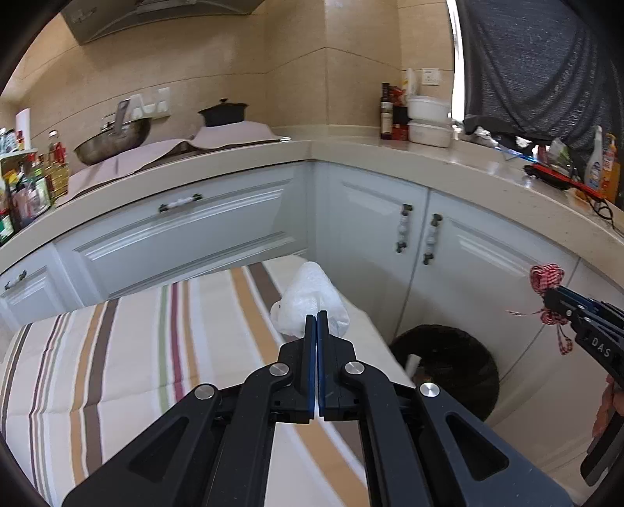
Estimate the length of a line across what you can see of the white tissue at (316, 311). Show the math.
Real size ~ 4.4 cm
Edges: (286, 289), (345, 332)
Size in the image = sqrt((345 - 286)**2 + (332 - 289)**2) = 73 px
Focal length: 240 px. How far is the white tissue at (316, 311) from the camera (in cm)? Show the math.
Depth = focal length * real size / size in the image = 240 * 4.4 / 73 = 14.5 cm
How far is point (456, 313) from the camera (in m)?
0.48
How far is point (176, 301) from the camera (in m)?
0.33
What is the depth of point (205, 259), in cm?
64.4
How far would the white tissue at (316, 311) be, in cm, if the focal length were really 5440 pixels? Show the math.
Depth = focal length * real size / size in the image = 5440 * 4.4 / 73 = 327.9 cm
